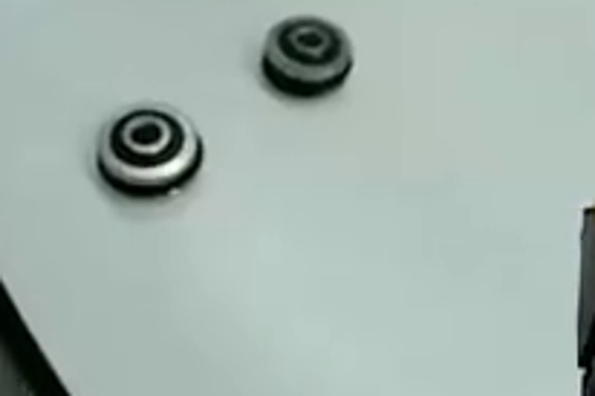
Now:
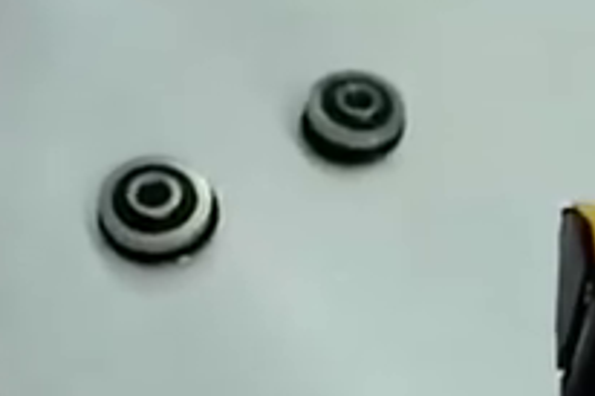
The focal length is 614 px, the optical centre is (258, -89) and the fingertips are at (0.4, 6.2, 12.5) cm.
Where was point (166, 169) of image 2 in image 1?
[155, 113]
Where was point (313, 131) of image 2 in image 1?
[272, 69]
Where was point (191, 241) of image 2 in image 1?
[181, 174]
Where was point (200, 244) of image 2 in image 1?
[189, 176]
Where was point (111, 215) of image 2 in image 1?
[109, 155]
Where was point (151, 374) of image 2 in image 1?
[164, 291]
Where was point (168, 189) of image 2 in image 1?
[159, 129]
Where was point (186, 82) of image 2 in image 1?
[153, 38]
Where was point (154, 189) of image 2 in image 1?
[146, 130]
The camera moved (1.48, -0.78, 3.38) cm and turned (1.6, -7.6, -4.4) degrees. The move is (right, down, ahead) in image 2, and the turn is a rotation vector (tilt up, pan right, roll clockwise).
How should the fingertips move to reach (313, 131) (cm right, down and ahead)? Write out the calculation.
Same point in image 1: (272, 69)
Lens distortion: too large to triangulate
Depth ≈ 24.2 cm
Right of the camera ≈ 2.3 cm
Down from the camera ≈ 9.1 cm
Offset = (right, down, depth) − fingertips = (2.3, 9.1, 24.2) − (0.4, 6.2, 12.5) = (1.9, 2.9, 11.7) cm
Between the fingers? no
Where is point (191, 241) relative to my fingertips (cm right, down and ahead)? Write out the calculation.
Same point in image 1: (181, 174)
Lens distortion: too large to triangulate
Depth ≈ 18.8 cm
Right of the camera ≈ -2.3 cm
Down from the camera ≈ 11.3 cm
Offset = (right, down, depth) − fingertips = (-2.3, 11.3, 18.8) − (0.4, 6.2, 12.5) = (-2.7, 5.1, 6.3) cm
Between the fingers? no
